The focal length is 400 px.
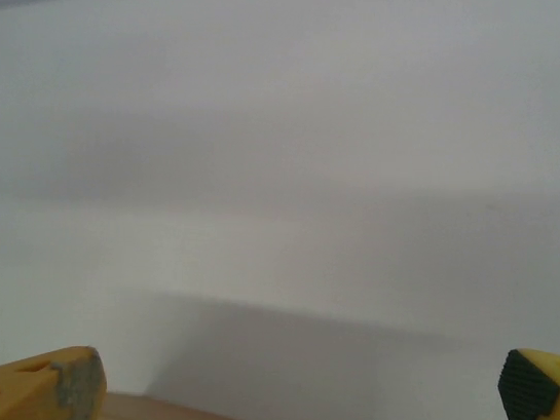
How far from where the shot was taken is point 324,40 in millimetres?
378

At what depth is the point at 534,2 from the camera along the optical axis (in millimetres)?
321

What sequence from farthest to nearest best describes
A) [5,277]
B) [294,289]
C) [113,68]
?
[113,68] → [5,277] → [294,289]

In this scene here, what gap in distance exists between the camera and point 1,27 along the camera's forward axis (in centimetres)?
61.3

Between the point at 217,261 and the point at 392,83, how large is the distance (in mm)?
200

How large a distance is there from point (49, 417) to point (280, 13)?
16.60 inches

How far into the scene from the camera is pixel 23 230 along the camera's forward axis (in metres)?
0.382

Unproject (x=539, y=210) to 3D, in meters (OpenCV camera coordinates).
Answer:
(0.162, 0.000, 0.241)

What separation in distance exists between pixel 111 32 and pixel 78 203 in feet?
0.828

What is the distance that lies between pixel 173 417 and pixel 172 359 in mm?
40

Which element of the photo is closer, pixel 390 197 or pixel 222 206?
pixel 390 197

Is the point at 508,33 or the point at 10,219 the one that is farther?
the point at 10,219

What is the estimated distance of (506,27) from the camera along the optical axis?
318 mm

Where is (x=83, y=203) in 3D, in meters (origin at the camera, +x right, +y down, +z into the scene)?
(-0.178, -0.005, 0.373)

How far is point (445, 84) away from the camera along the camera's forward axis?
31.0 centimetres

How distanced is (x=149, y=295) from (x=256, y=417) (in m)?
0.122

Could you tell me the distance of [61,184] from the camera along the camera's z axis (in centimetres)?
39.7

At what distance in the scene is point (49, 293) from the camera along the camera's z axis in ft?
1.098

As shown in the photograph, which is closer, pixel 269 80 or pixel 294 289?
pixel 294 289

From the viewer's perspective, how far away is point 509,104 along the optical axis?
0.931ft

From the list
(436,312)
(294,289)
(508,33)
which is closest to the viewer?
(436,312)

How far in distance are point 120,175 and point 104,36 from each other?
0.235 meters

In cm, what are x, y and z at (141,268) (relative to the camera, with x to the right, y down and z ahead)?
(-10.8, 4.6, 31.7)
